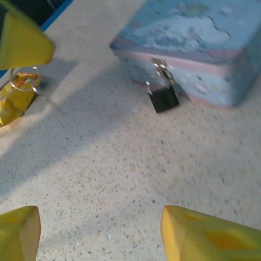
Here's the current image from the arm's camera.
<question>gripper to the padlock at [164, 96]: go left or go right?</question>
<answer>right</answer>
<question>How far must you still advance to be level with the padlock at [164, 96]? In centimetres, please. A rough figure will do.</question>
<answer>22</answer>
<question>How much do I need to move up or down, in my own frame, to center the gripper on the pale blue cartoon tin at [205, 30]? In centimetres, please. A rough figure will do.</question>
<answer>6 up</answer>
